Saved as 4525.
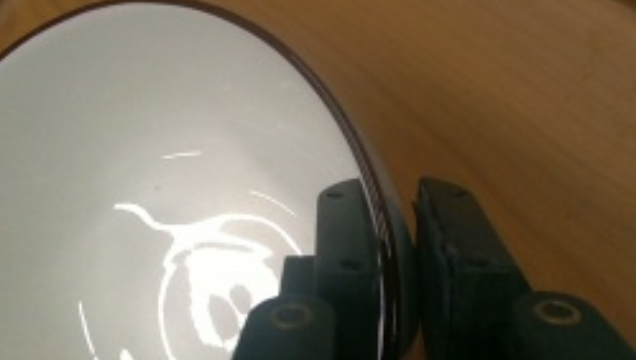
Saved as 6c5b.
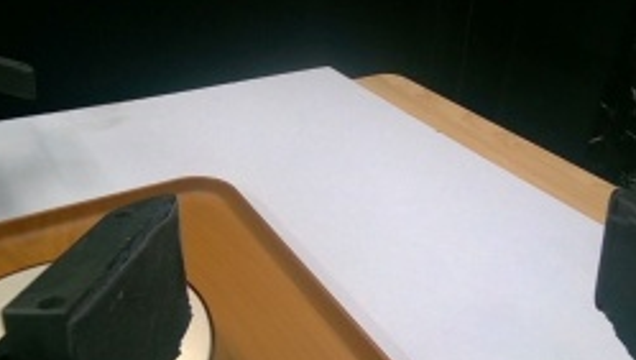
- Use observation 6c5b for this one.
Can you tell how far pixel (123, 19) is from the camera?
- 878 mm.
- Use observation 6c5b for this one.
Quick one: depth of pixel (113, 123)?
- Its depth is about 531 mm.
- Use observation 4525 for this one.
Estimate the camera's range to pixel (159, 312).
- It's 158 mm away.
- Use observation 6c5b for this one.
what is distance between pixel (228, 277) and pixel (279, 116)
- Somewhere around 250 mm.
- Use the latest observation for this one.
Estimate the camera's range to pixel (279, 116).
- Estimated at 562 mm.
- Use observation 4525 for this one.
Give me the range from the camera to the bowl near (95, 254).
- 147 mm, roughly.
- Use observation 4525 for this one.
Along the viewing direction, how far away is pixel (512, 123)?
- Somewhere near 154 mm.
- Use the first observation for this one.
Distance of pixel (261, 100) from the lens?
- Maybe 110 mm.
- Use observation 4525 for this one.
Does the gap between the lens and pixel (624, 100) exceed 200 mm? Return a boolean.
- false
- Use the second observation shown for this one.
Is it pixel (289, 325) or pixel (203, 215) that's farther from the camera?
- The farther one is pixel (203, 215).
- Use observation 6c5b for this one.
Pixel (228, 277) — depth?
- Looks like 345 mm.
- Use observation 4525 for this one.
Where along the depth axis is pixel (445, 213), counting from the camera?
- Around 89 mm.
